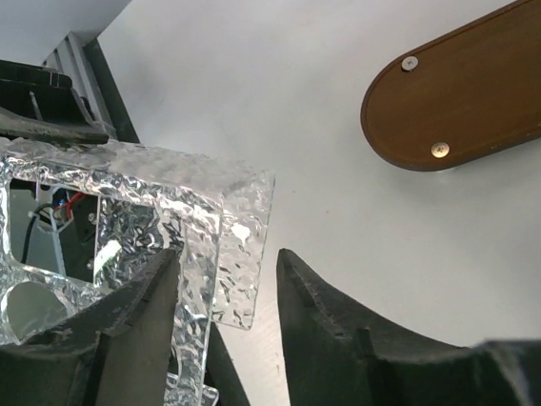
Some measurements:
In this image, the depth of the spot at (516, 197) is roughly 28 cm.
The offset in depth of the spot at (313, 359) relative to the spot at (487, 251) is -20 cm.
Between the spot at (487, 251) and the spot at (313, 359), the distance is 24 cm.
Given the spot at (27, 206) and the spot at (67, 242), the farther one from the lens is the spot at (27, 206).
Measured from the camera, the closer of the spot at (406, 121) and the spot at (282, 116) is the spot at (406, 121).
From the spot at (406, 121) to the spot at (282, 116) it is 13 cm.
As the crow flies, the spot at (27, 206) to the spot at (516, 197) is 58 cm.
